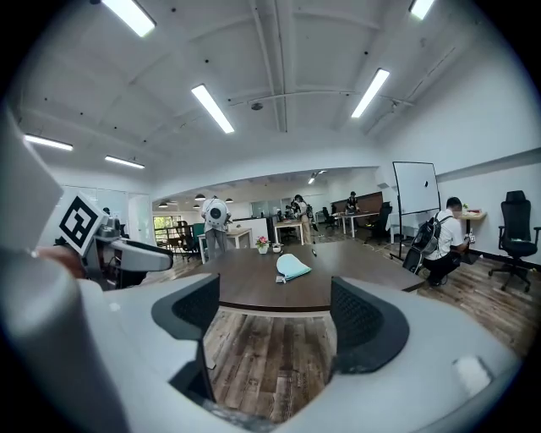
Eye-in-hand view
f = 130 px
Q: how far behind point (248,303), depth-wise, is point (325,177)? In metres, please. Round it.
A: 4.4 meters.
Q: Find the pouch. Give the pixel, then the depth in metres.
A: (292,265), 0.7 meters
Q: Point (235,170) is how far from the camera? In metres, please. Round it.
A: 3.3 meters.
